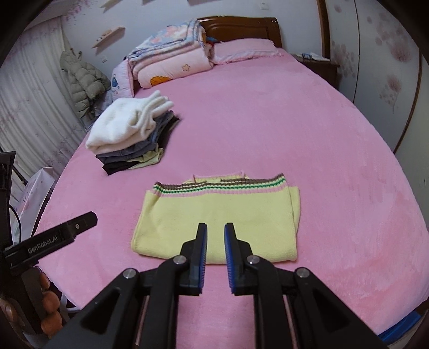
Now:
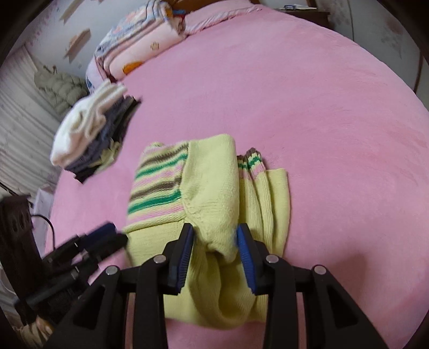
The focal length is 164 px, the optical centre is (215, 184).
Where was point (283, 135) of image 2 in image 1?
[297, 170]
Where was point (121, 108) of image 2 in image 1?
[165, 120]
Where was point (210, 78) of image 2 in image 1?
[246, 118]
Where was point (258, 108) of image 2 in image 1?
[282, 151]
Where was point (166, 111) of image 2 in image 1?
[211, 135]
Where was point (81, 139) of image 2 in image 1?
[134, 135]
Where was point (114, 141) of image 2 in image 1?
[159, 147]
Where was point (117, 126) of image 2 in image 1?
[159, 134]
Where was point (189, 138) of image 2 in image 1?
[235, 160]
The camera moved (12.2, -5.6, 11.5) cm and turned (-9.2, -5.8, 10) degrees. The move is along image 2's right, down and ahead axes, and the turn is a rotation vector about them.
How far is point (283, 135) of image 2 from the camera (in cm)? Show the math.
In image 1: (297, 170)
Lens distortion: too large to triangulate
Depth ≈ 20.1 cm
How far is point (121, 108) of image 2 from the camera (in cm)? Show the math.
In image 1: (165, 120)
Lens distortion: too large to triangulate
Depth ≈ 41.5 cm
